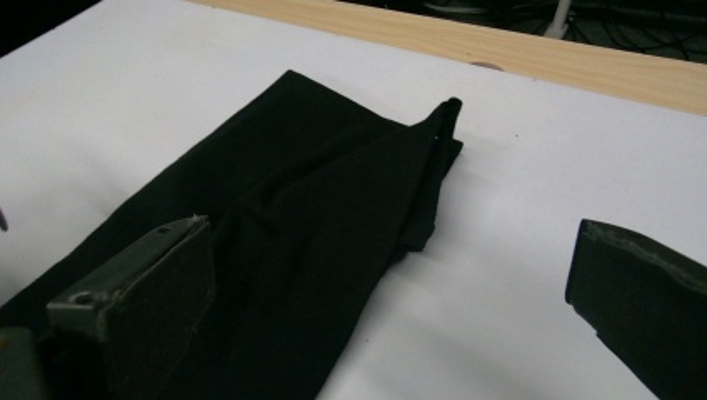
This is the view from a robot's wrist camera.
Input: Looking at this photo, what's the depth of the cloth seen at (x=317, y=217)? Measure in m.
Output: 0.218 metres
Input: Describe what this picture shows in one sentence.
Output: A dark piece of folded fabric lies on a white surface with a wooden strip along the far side, between the two dark jaws of a gripper.
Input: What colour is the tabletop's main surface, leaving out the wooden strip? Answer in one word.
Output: White
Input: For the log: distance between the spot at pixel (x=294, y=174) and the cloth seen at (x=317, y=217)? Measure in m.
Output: 0.037 metres
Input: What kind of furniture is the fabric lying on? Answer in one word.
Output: Table
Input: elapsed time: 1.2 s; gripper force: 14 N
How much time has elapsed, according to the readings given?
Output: 1.2 seconds
